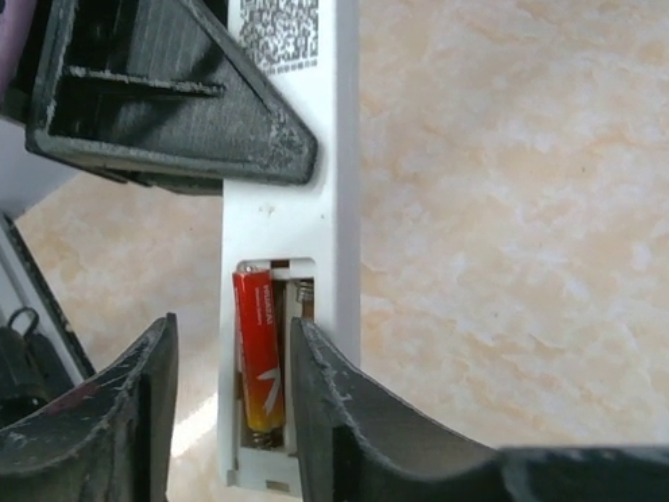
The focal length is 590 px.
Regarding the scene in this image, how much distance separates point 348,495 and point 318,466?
27 mm

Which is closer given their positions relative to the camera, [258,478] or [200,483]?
[258,478]

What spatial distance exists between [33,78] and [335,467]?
14.9 centimetres

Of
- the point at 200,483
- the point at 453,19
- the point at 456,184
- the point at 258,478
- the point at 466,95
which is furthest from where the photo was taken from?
the point at 453,19

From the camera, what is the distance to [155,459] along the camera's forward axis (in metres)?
0.11

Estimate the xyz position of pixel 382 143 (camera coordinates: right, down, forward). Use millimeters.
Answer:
(45, -105, 585)

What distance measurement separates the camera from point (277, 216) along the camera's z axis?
0.16 m

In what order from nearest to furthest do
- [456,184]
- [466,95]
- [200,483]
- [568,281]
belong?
[200,483]
[568,281]
[456,184]
[466,95]

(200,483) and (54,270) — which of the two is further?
(54,270)

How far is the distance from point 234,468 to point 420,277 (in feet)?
1.23

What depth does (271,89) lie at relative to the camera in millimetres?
154

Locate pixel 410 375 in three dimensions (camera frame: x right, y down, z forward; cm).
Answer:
(5.8, 9.9, 47.5)

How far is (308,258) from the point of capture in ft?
0.49

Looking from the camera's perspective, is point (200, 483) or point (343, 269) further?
point (200, 483)

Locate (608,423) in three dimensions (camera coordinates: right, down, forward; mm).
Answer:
(191, 121, 441)

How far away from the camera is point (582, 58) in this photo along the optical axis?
595 millimetres

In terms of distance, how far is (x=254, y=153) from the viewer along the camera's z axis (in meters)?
0.15

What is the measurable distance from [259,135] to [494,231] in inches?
15.81

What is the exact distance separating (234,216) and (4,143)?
0.57 m

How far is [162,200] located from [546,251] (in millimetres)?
368

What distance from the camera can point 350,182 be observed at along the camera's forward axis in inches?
6.29

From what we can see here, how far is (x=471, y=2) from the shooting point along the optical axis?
25.75 inches

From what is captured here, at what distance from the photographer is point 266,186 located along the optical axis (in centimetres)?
15.8
